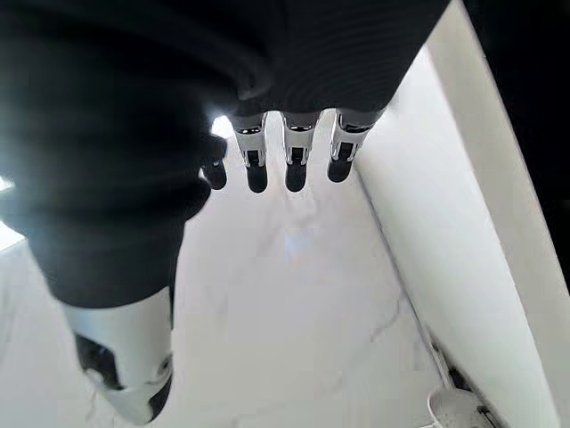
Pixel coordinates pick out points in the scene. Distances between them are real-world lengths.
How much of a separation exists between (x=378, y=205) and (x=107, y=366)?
0.771m

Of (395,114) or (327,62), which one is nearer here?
(327,62)

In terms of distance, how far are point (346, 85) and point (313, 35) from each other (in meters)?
0.024

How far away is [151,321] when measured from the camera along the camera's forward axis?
70 mm

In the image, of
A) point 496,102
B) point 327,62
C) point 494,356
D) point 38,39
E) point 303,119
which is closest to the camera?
point 38,39

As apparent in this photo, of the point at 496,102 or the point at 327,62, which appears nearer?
the point at 327,62

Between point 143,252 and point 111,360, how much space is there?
31 mm

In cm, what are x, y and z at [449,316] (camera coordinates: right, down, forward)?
(30.8, 15.1, 48.8)

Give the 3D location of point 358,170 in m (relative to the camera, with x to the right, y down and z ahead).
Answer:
(0.235, -0.155, 0.758)

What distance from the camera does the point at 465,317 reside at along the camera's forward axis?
0.414 m

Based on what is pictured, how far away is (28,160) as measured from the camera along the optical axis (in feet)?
0.157

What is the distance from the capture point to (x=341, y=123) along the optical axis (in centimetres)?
13.9

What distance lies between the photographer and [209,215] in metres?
0.863

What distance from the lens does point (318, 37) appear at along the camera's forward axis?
0.067m

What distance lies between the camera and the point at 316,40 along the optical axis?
68mm

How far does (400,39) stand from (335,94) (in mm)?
22

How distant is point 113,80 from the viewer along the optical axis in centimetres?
4.5

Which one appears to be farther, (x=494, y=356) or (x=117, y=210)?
(x=494, y=356)

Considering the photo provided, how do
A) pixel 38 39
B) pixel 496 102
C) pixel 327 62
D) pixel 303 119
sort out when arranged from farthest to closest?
pixel 496 102 → pixel 303 119 → pixel 327 62 → pixel 38 39

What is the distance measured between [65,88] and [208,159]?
3.3cm

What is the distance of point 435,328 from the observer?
1.936 ft

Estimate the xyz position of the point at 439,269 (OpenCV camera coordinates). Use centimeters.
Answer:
(27.2, 6.7, 45.6)

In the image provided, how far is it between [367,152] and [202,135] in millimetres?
680
